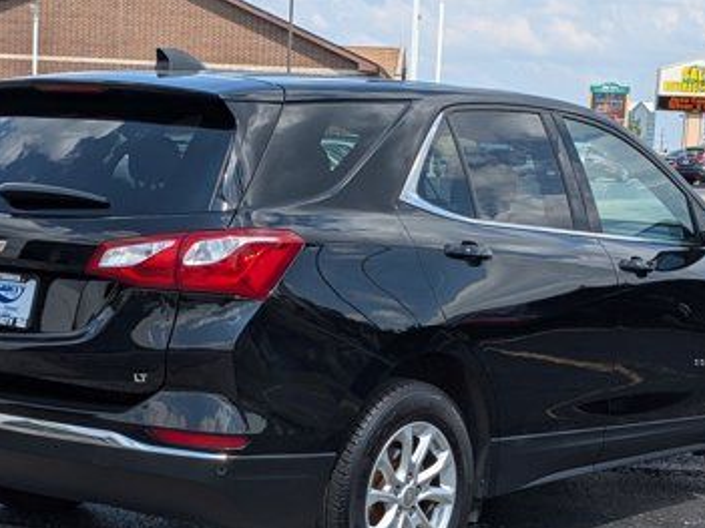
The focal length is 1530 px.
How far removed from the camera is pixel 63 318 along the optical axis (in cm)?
473

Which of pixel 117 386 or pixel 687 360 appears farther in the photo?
pixel 687 360

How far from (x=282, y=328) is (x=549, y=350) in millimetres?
1381

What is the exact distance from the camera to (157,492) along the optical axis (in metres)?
4.61

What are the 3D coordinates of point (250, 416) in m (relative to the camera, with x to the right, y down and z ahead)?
(-0.31, 0.46, 4.58)

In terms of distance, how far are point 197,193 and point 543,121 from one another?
1822 millimetres

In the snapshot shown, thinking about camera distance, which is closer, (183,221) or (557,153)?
(183,221)

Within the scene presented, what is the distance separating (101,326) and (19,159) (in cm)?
81

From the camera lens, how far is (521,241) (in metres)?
5.58

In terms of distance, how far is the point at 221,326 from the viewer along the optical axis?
4547mm

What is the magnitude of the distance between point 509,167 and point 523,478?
1158mm

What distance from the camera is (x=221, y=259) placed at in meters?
4.57

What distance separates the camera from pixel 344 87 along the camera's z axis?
5293 millimetres

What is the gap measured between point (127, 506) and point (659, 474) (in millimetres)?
3639

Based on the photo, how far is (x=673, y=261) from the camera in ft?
21.2

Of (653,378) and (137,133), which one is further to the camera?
(653,378)

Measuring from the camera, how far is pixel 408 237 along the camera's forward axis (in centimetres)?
510

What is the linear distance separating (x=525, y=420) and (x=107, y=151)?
180cm

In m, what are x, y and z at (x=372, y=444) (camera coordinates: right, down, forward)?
(0.06, 0.58, 4.89)

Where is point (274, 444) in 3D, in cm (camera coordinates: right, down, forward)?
(-24, 55, 464)

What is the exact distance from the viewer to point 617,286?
19.8ft
